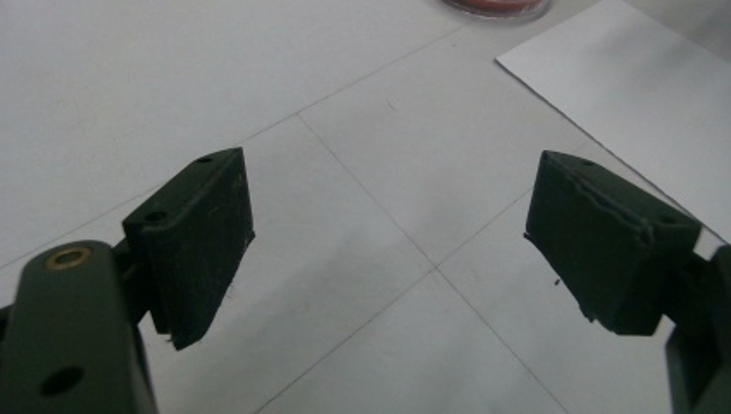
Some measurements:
* **depth gap the point at (269, 37) vs the point at (523, 349):** 6.8 cm
* **range offset the point at (431, 161) behind the point at (245, 266):** 2.8 cm
* **depth offset the point at (702, 145) relative to the point at (390, 197):** 2.2 cm
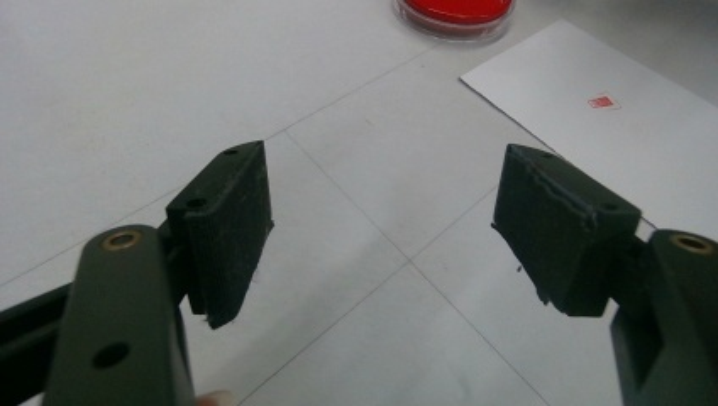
* **depth gap the point at (510, 88) vs the point at (165, 383):** 16.7 cm
* **range offset the point at (519, 24) behind the point at (204, 384):** 12.1 cm
* **depth offset the point at (578, 53) relative to the point at (574, 205):** 16.2 cm
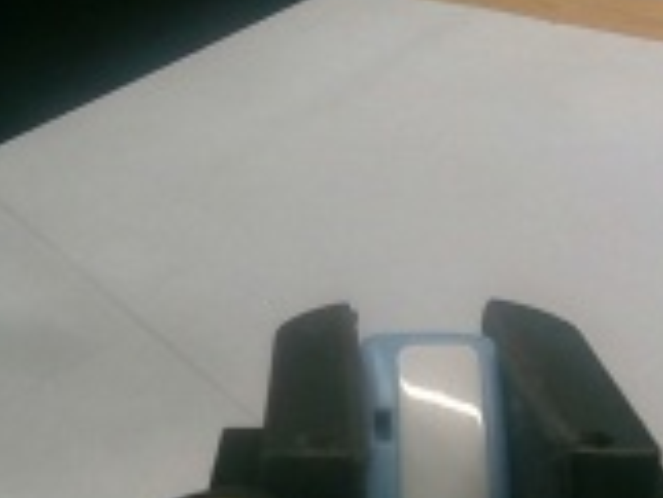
* **depth gap the point at (183, 446) vs the point at (586, 393):** 20.4 cm
* **range offset the point at (117, 59) behind the point at (339, 376):** 68.8 cm
* **depth offset the point at (249, 261) relative to the point at (166, 463):** 9.2 cm
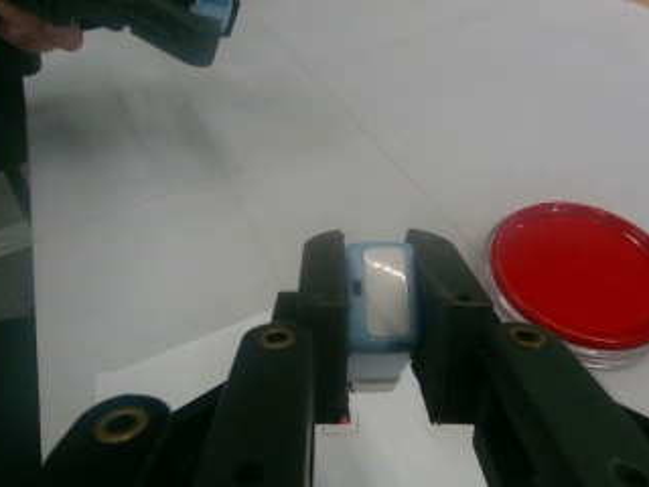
* **depth gap the point at (193, 23) vs the point at (491, 410):** 13.2 cm
* **range offset the point at (284, 96) behind the point at (94, 343):** 11.8 cm
